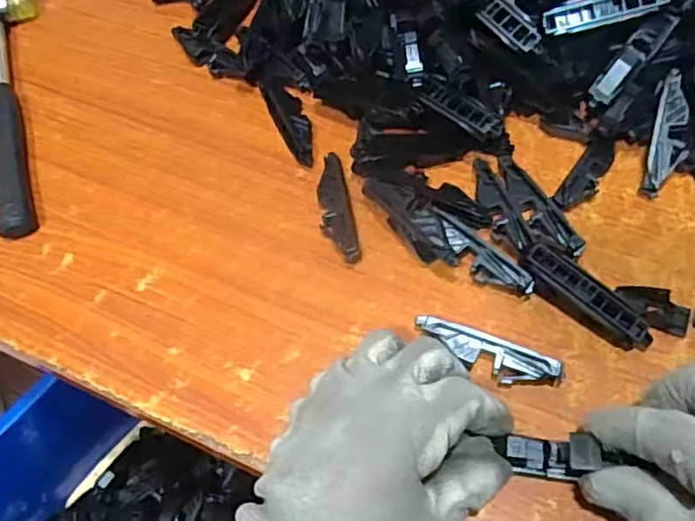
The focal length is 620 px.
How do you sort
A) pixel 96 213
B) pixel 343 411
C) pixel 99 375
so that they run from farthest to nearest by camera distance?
pixel 96 213 > pixel 99 375 > pixel 343 411

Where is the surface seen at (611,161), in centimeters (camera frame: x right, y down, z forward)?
(17.0, -6.4, 40.2)

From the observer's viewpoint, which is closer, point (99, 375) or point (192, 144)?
point (99, 375)

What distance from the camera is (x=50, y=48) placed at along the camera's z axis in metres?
0.507

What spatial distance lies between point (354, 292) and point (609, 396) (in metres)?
0.153

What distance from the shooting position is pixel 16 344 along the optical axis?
1.224 ft

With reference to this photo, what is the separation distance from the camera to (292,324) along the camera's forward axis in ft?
1.216

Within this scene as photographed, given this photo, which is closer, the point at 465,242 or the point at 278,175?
the point at 465,242

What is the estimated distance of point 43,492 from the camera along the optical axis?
0.782 metres

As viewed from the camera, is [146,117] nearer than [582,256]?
No

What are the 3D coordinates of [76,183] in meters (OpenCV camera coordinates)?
(-0.187, -0.053, 0.432)

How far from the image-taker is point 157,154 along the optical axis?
44.7cm

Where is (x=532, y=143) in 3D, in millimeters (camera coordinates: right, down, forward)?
(127, -80, 427)

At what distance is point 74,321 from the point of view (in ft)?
1.244

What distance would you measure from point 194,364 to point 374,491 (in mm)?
148

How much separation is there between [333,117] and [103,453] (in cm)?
61.4

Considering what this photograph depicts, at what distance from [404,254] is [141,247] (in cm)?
17.0

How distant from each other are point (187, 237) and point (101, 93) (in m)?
0.159

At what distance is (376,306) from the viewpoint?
0.373 metres

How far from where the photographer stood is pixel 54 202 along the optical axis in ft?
1.391

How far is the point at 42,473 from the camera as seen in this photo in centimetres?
77.1

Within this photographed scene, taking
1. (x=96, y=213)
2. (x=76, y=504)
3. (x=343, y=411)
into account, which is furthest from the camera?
(x=76, y=504)

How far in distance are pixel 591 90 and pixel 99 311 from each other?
33.8 centimetres
